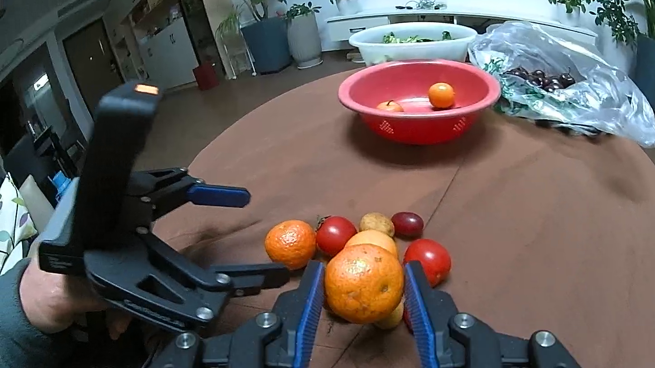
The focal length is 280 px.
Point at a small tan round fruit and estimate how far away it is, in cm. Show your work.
Position in the image: (378, 222)
Edge pixels: (360, 220), (393, 226)
Span in pixels = sqrt((393 - 360)^2 + (226 - 220)^2) = 34 px
Physical span ≈ 2.5 cm
Distance from the camera = focal length * physical span / span in pixels = 280 * 2.5 / 34 = 20.6 cm
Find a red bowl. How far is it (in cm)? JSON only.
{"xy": [403, 83], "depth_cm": 38.3}
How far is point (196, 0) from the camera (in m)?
2.077
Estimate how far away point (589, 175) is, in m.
0.230
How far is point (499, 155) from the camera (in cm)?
27.5
